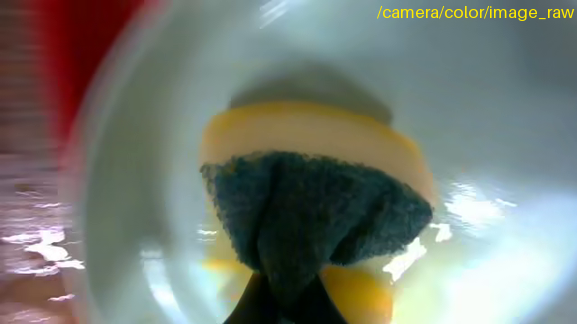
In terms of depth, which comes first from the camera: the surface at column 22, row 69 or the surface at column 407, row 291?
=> the surface at column 22, row 69
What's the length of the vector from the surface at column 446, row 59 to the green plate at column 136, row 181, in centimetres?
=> 10 cm
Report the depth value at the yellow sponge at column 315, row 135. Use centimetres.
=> 9 cm
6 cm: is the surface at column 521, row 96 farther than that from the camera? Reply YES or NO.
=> YES
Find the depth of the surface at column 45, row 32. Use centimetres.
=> 8 cm
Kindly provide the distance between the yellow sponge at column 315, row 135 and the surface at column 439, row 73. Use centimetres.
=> 4 cm
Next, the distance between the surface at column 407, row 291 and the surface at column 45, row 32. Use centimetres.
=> 14 cm
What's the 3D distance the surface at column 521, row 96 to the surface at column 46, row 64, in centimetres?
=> 14 cm
